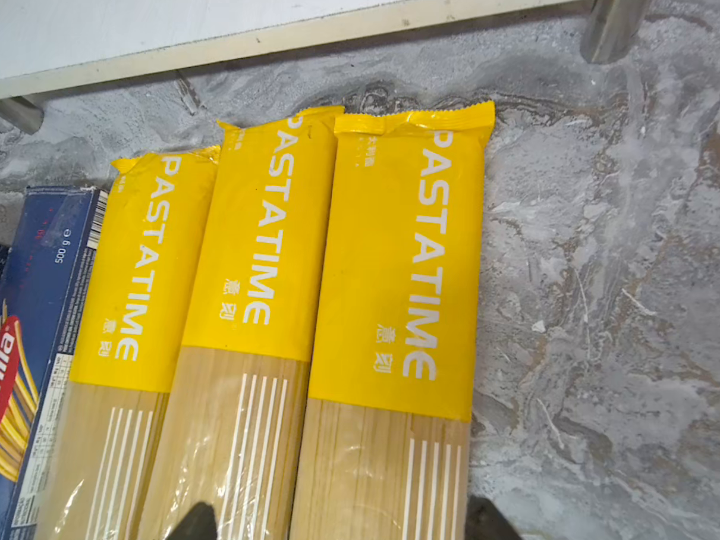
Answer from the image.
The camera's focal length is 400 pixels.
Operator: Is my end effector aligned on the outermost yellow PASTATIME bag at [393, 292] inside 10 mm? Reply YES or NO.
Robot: NO
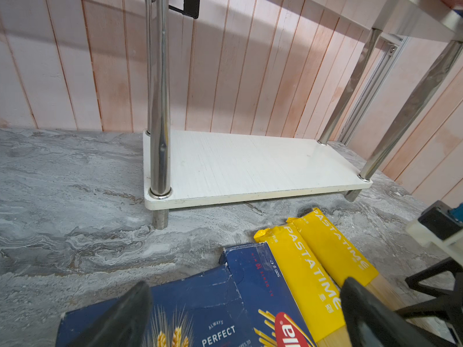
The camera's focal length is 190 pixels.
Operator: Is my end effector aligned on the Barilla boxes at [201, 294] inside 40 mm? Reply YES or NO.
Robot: NO
